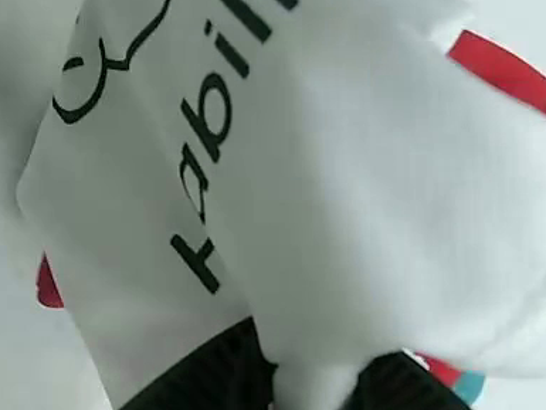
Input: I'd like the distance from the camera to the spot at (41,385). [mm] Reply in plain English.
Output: Approximately 258mm.
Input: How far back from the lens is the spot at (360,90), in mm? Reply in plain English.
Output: I'd estimate 108mm.
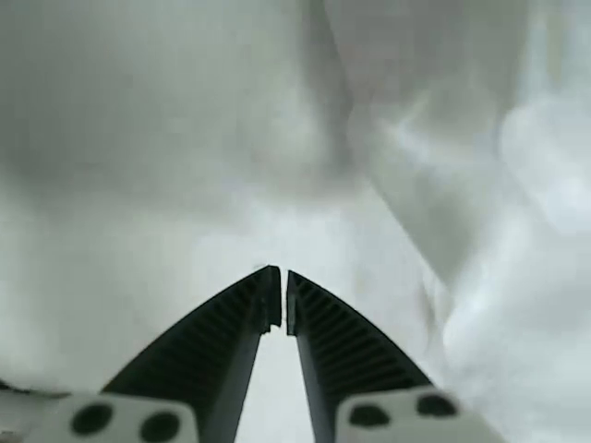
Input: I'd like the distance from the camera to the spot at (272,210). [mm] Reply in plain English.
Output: Approximately 137mm.
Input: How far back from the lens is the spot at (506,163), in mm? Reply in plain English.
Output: I'd estimate 127mm.
